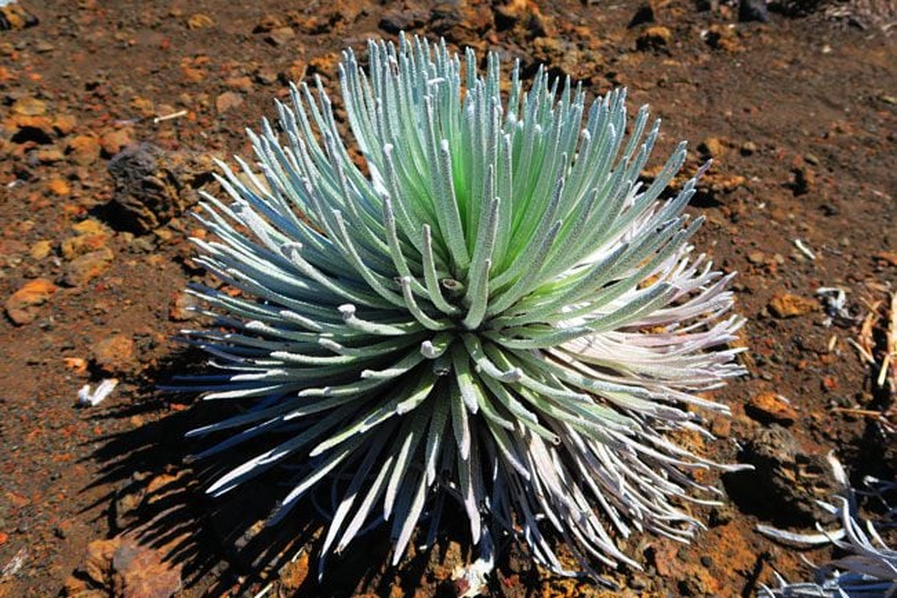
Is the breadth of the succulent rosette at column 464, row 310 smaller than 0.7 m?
yes

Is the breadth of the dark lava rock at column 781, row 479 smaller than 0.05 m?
no

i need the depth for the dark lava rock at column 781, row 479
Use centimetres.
72.2

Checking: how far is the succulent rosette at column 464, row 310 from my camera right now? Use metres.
0.646

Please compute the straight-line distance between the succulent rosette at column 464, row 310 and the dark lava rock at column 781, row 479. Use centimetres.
32.6

